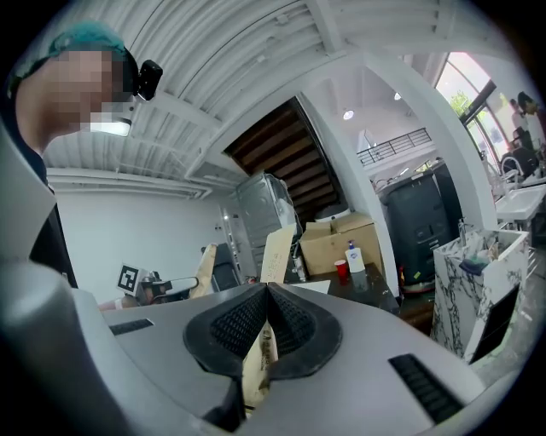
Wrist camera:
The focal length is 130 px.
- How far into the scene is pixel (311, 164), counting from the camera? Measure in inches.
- Somewhere near 82.9 inches.
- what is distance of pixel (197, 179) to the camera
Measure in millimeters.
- Around 2046 millimeters.
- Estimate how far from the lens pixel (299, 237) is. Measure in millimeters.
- Around 1509 millimeters.
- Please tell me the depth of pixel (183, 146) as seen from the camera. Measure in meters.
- Somewhere near 1.604 meters.
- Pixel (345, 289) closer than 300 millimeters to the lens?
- no
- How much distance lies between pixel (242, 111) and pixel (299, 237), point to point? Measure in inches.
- About 64.1 inches, straight-line.
